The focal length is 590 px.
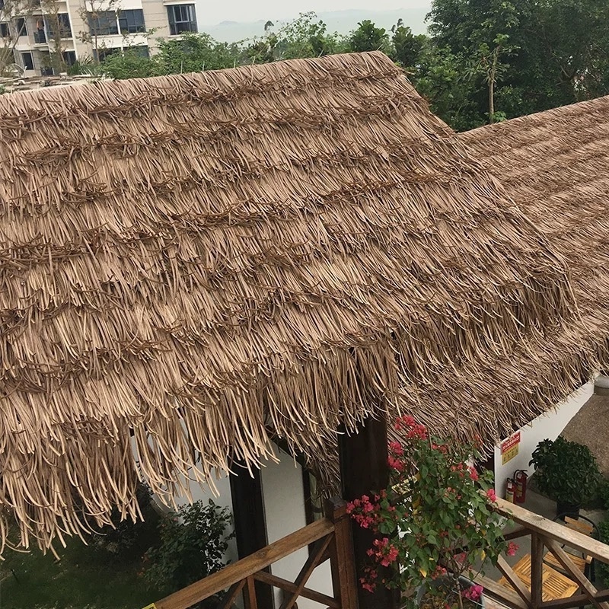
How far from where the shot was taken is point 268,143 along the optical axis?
2713 mm

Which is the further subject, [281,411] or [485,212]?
[485,212]

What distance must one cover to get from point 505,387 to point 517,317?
1.81 m

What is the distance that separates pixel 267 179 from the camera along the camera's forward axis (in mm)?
2602

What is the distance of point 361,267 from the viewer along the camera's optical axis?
245 centimetres

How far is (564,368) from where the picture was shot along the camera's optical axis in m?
4.44

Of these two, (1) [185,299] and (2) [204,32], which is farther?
(2) [204,32]

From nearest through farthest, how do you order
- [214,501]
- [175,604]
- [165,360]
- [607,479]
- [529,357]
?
1. [165,360]
2. [175,604]
3. [529,357]
4. [214,501]
5. [607,479]

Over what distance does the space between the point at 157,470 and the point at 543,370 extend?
3340 millimetres

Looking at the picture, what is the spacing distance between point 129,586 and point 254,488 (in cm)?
223

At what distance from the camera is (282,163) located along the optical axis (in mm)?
2674

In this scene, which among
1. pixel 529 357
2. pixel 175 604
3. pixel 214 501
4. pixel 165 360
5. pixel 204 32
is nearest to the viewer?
pixel 165 360

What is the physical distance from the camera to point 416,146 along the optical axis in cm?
295

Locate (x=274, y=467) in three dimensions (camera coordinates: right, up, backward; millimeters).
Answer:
(-232, -1262, -4598)

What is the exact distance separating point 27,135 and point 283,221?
108 centimetres

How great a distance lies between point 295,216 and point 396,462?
4.27 feet

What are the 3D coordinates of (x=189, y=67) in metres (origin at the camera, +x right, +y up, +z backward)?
(-2.56, 5.25, -13.18)

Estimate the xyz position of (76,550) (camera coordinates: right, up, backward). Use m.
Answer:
(-2.50, -2.70, -6.52)

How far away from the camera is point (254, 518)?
15.8 ft

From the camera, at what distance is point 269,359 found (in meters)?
2.07

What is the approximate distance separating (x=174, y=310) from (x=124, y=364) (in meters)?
0.27

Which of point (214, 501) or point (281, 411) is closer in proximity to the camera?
point (281, 411)

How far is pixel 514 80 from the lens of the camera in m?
17.0
